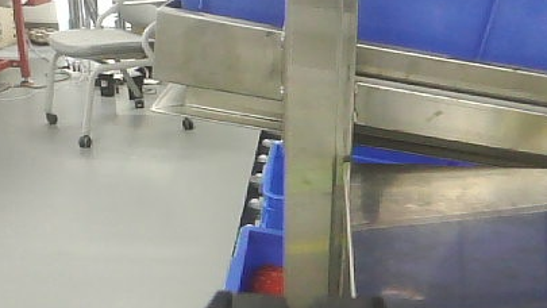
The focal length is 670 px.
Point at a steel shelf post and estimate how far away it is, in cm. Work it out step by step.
Location: (323, 50)
Opposite edges: (284, 107), (353, 108)
Size in pixels = sqrt((353 - 284)**2 + (108 - 107)**2) = 69 px
Physical size ~ 6.3 cm
Distance = focal length * physical size / size in pixels = 670 * 6.3 / 69 = 61.2 cm
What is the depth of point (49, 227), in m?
2.078
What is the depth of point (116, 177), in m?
2.465
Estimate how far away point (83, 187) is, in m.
2.391
